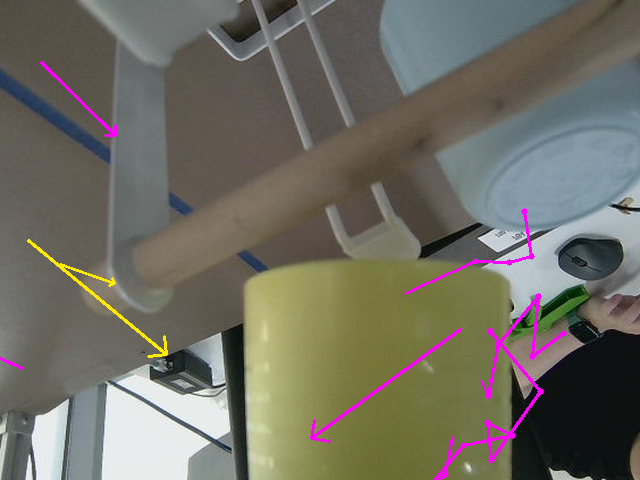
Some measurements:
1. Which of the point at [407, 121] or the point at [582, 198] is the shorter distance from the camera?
the point at [407, 121]
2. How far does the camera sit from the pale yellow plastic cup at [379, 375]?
89 mm
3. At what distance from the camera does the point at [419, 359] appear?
90 mm
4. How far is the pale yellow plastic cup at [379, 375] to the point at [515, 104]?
55 mm
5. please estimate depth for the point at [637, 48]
89 mm
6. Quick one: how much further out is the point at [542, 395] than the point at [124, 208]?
983 mm
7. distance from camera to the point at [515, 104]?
96 mm
